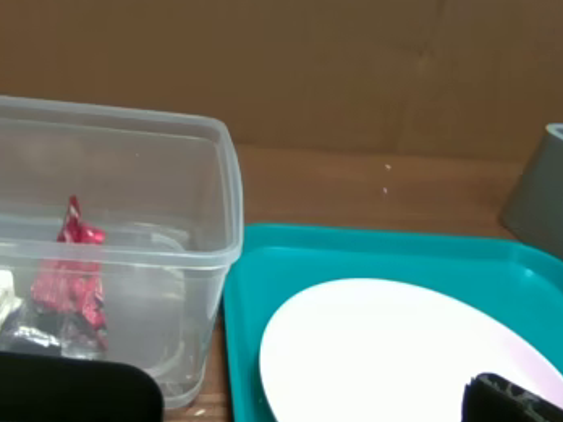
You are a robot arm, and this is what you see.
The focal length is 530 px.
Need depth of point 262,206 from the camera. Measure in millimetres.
Roughly 509 millimetres.
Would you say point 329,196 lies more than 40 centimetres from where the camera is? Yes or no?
Yes.
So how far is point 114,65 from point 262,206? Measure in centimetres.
Roughly 23.0 centimetres.
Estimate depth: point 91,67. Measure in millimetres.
Roughly 551 millimetres.
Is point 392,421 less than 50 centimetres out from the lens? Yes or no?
Yes.
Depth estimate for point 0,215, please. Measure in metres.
Roughly 0.395 metres.
